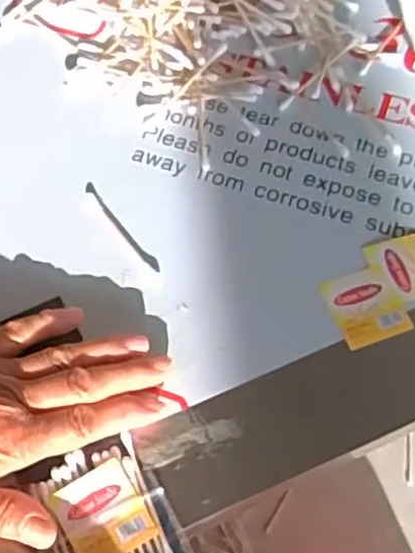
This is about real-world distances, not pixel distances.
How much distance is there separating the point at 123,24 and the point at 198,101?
7.8 centimetres

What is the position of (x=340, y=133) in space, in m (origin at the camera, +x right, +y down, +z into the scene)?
(0.082, -0.088, 0.451)

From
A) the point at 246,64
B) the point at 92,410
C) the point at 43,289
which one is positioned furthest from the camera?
the point at 246,64

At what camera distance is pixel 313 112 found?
1.502ft

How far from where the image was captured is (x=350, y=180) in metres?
0.434

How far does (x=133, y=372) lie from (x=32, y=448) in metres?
0.065

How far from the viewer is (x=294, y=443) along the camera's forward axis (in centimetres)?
34.3

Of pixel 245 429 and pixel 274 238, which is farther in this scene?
pixel 274 238

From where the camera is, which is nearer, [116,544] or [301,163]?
[116,544]

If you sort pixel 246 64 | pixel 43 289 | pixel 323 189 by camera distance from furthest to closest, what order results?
pixel 246 64
pixel 323 189
pixel 43 289

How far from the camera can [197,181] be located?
0.427 m

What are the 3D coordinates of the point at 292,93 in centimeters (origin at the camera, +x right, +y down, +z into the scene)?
(5.3, -11.5, 46.1)

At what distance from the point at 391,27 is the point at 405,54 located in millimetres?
24

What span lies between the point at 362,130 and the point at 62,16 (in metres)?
0.219

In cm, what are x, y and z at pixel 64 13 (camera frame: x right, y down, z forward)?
(-10.0, -17.9, 48.5)

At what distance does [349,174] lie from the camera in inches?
17.14

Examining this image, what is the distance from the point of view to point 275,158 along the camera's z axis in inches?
17.26

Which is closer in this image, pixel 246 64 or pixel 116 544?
pixel 116 544

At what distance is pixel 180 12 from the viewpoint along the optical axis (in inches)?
18.14

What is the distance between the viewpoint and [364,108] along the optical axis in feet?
1.524

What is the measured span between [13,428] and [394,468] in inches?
24.11

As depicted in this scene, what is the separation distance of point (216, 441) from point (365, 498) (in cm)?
49.4

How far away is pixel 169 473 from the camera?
1.086 ft
